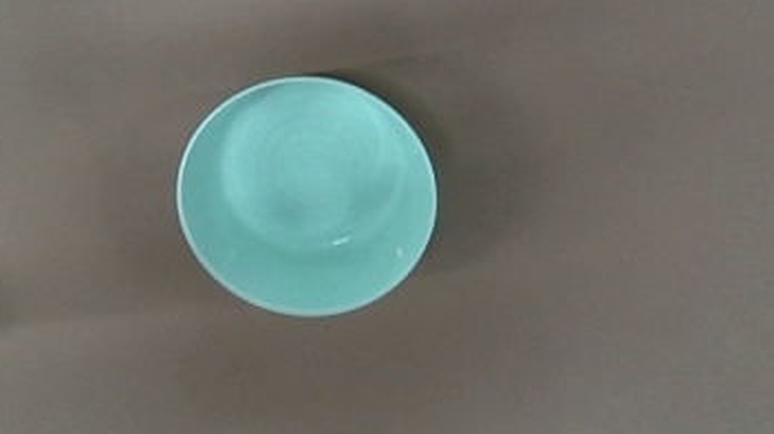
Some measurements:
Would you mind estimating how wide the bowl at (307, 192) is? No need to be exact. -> 0.12 meters.
